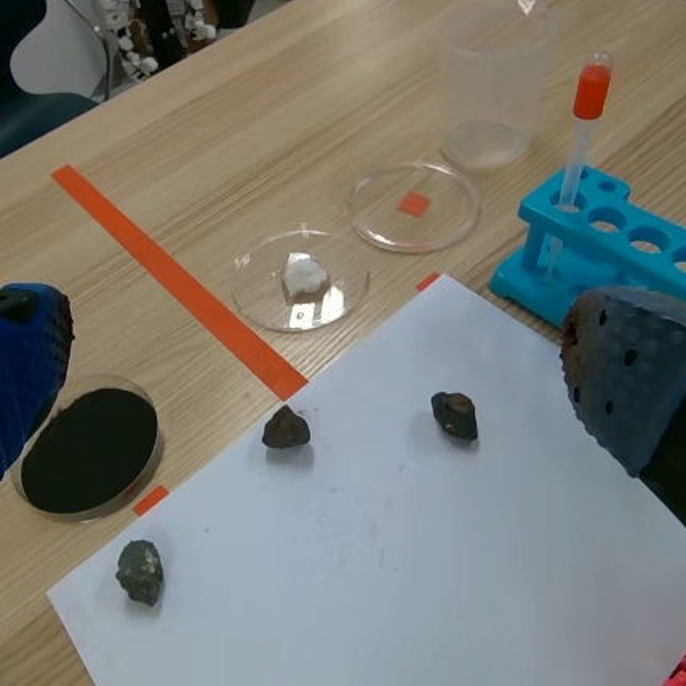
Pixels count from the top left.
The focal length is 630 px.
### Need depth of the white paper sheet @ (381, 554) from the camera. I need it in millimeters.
Somewhere near 299 millimeters.

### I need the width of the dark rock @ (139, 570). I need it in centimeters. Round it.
Looks like 2 centimeters.

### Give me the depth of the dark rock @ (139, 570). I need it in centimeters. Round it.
Somewhere near 29 centimeters.

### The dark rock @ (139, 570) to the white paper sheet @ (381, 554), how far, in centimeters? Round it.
~11 centimeters

